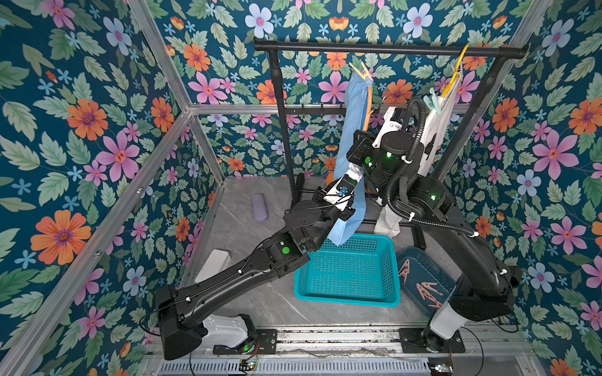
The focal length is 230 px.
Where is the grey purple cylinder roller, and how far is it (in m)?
(257, 199), 1.106 m
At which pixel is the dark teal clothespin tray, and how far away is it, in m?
(421, 275), 0.890 m
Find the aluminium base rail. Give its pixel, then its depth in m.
(301, 351), 0.732 m
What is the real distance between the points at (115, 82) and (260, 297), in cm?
79.8
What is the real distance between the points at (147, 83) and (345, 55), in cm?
67.0
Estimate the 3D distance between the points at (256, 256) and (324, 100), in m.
0.714
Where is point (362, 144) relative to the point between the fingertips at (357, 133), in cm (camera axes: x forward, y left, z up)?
-9.4, 0.5, -5.1
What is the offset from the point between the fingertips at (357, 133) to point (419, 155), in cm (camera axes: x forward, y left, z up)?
-20.5, -6.5, -9.6
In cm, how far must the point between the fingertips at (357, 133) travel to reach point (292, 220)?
28.9
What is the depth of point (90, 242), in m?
0.550
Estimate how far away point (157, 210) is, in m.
0.803
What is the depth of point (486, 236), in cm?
94.3
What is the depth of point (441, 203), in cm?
40.4
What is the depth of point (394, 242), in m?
0.986
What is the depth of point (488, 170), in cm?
92.3
